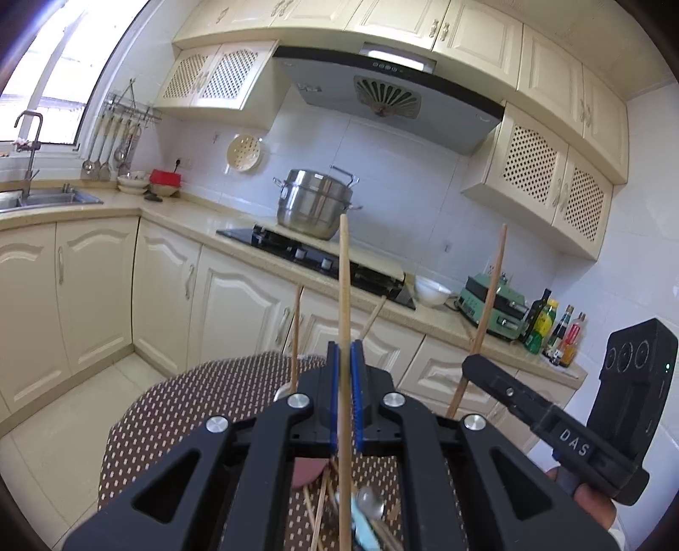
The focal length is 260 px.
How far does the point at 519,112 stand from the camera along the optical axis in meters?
0.759

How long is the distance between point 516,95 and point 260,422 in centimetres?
126.7

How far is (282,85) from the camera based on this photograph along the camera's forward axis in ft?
3.624

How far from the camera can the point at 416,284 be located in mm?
963

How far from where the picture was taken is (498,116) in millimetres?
639

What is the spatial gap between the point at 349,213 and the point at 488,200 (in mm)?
700

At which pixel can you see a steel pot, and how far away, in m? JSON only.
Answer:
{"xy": [316, 207], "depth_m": 0.965}

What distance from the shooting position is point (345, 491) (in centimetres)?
10.5

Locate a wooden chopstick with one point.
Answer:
(343, 288)

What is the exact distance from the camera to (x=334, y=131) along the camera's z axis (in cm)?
122.1

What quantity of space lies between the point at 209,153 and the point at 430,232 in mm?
1401

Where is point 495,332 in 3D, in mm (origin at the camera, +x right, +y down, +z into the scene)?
(596, 188, 879)

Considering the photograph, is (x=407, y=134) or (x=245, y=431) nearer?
(x=245, y=431)

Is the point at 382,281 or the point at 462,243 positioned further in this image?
the point at 462,243

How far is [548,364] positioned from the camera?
0.786 meters

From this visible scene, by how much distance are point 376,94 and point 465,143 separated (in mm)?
465

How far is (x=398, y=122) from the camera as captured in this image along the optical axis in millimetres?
1093

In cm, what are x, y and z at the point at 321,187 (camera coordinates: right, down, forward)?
(-7.5, -36.5, 94.0)

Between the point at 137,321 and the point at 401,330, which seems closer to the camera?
the point at 401,330

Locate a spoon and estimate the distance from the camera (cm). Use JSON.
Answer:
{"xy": [371, 506], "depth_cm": 21.9}
